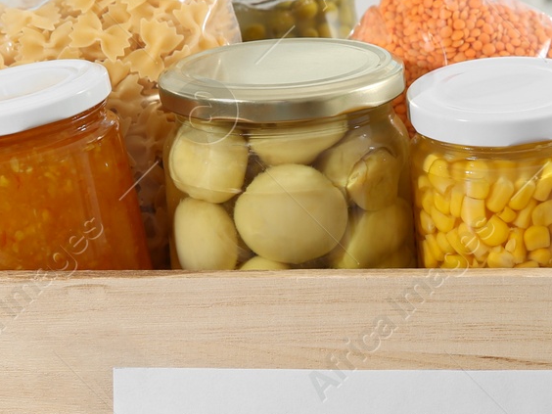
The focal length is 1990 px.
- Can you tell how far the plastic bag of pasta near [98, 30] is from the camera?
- about 75.0 centimetres
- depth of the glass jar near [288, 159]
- about 69.3 centimetres
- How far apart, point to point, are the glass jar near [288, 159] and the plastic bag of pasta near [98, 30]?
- about 10.8 centimetres
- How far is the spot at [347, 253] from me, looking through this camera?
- about 70.1 centimetres
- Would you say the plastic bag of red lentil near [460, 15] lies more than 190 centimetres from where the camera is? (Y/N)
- N
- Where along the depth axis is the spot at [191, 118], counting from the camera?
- about 69.8 centimetres
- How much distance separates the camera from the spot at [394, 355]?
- about 68.6 centimetres
